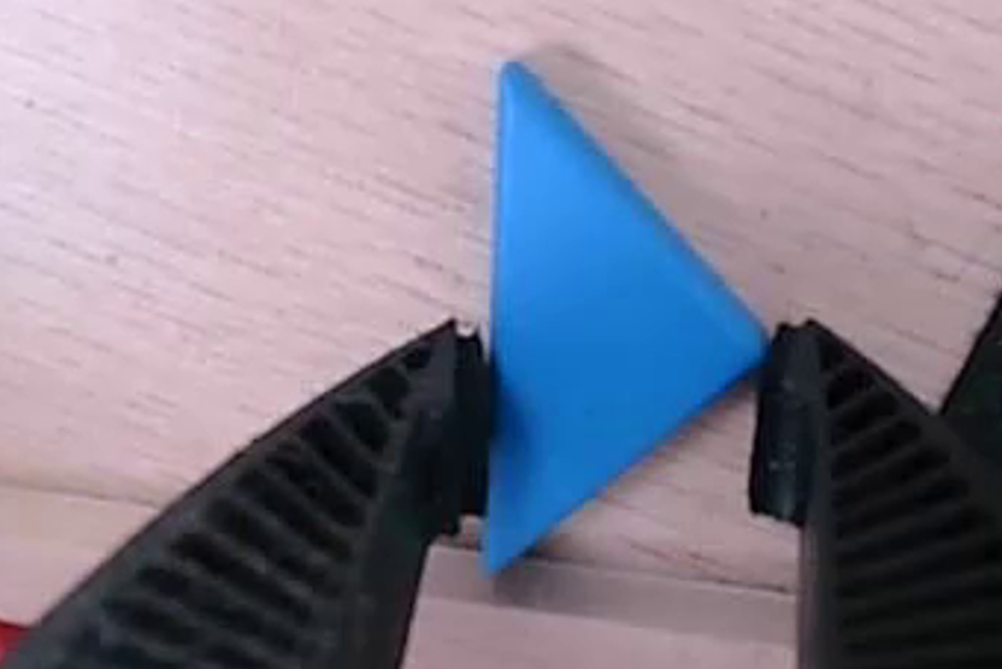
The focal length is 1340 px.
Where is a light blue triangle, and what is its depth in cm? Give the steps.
Pixel: (590, 293)
Endpoints: (491, 316), (765, 324)
Size in pixels = sqrt((765 - 491)^2 + (324 - 316)^2) = 274 px
True size ≈ 2.4 cm
Depth = focal length * true size / size in pixels = 1340 * 2.4 / 274 = 11.7 cm
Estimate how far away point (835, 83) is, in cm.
11.7
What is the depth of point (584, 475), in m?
0.12
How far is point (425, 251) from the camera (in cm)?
12.5
